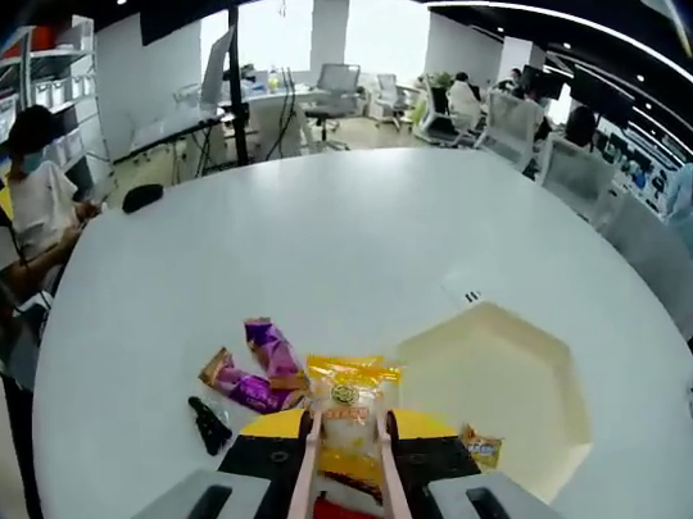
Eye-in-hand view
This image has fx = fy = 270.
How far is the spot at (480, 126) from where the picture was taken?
It's roughly 2590 mm from the lens.
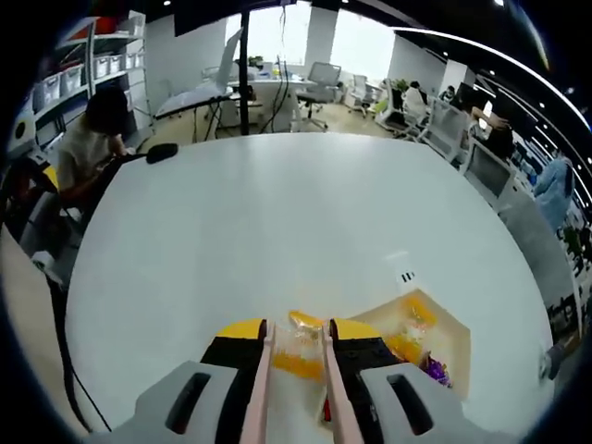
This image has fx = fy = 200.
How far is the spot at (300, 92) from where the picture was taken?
It's roughly 2080 mm from the lens.
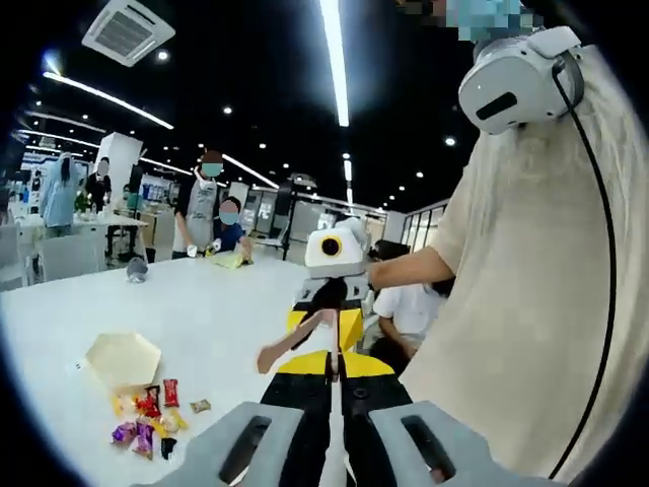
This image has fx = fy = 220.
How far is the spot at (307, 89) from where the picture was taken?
It's roughly 2284 mm from the lens.
